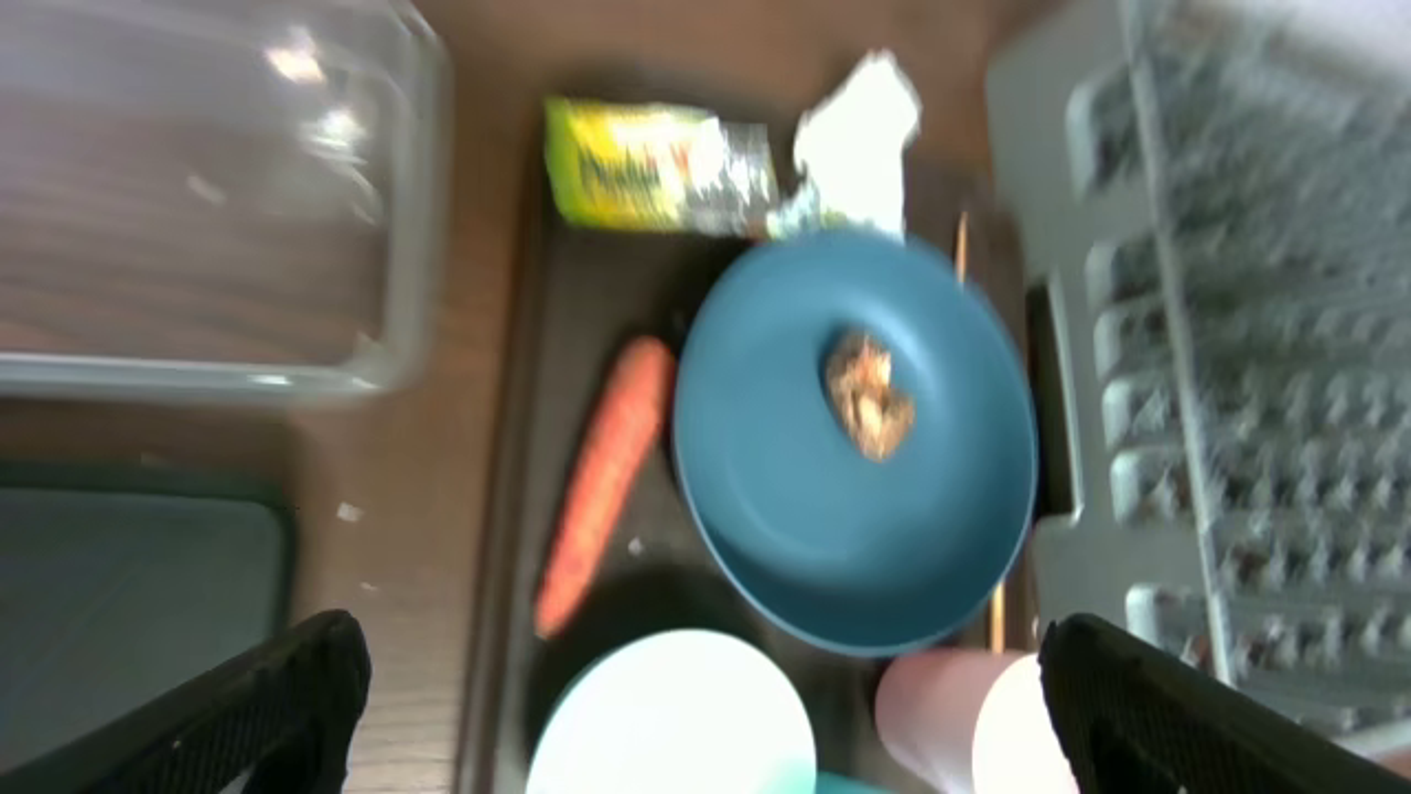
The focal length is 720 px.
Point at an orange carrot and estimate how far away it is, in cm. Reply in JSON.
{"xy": [633, 404], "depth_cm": 31.4}
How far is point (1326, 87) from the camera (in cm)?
50.2
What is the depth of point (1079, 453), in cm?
40.9
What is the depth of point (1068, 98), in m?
0.422
